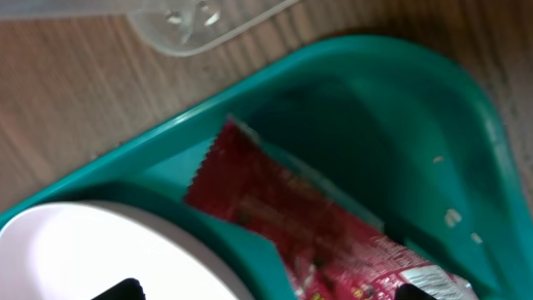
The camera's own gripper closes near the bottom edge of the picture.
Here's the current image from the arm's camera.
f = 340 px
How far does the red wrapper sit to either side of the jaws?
right 3.2 centimeters
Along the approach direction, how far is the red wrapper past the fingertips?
approximately 3.4 centimeters
